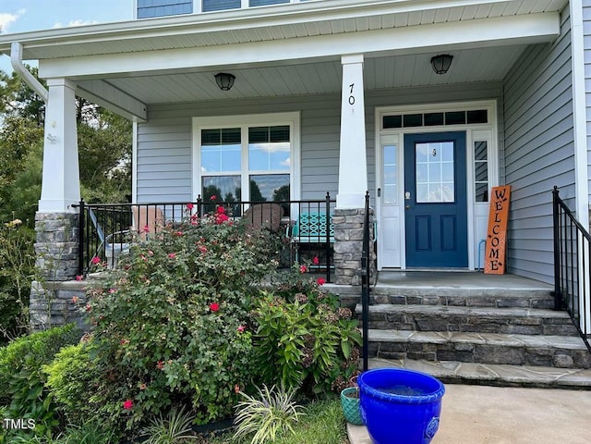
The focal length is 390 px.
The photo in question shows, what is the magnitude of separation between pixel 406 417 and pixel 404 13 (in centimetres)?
334

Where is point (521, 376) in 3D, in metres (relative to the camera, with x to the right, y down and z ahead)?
(1.62, 1.10, 2.80)

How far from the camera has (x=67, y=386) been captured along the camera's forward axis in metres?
2.97

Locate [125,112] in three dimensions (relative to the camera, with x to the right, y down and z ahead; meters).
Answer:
(-2.47, -1.58, 5.64)

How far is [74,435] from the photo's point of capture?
280cm

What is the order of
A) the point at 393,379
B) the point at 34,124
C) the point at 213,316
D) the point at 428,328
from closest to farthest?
the point at 393,379 < the point at 213,316 < the point at 428,328 < the point at 34,124

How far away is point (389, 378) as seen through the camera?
222 centimetres

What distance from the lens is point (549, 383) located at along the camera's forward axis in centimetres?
274

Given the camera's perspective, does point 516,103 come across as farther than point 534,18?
Yes

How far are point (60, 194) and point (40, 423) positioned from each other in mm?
2397

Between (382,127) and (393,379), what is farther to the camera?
(382,127)

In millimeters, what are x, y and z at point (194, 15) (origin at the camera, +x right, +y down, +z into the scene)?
(-1002, -2044, 3863)

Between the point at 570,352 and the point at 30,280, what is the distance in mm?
6368

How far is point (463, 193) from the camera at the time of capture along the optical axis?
16.9ft

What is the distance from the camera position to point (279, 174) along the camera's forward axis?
5684mm

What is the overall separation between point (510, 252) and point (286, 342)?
3.59 m

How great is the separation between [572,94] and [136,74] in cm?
436

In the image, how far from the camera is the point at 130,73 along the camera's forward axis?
4.44 metres

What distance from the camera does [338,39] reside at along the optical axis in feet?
12.8

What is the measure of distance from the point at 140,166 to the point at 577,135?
5.52m

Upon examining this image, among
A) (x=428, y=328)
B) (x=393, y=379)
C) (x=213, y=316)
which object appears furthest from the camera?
(x=428, y=328)

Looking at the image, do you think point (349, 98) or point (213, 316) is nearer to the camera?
point (213, 316)

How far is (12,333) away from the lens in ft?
18.8
